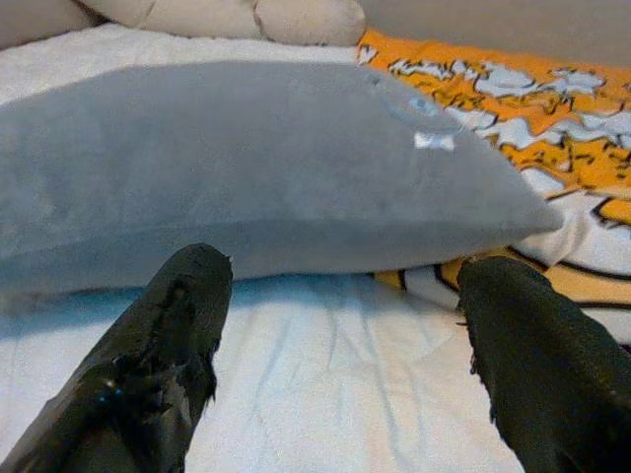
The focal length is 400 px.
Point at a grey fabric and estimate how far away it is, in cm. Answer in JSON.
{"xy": [288, 167], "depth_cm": 24.8}
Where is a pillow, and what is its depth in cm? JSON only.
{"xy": [292, 22], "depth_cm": 95.5}
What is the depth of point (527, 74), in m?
0.839
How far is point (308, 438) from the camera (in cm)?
23.6
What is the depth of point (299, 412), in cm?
24.8
